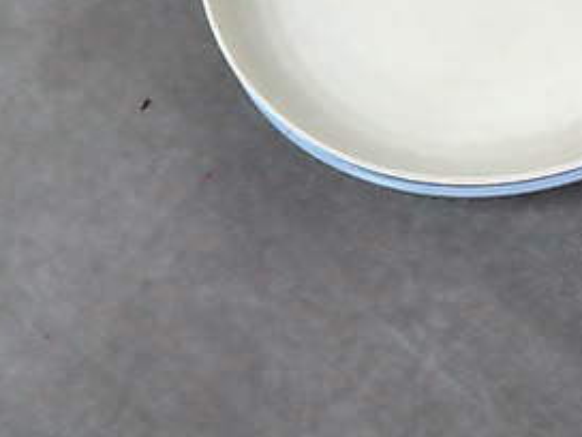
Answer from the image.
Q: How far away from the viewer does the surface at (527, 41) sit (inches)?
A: 13.3 inches
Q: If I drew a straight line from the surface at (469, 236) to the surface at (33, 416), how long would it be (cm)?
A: 17.1 centimeters
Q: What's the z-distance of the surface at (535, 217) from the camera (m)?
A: 0.325 meters
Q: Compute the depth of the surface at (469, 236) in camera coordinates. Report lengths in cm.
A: 32.9 centimeters
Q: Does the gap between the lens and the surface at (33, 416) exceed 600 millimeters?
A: no
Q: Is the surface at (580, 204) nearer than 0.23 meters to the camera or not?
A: no
